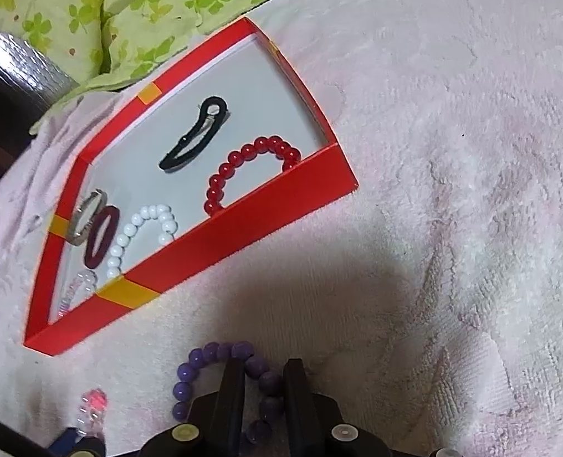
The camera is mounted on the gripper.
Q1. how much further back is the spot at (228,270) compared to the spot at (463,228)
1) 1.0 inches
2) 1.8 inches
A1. 2

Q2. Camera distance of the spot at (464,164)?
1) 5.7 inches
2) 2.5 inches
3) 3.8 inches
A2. 1

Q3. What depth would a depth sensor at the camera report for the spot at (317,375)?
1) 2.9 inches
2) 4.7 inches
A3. 2

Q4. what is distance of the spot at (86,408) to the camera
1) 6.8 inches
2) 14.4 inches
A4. 1

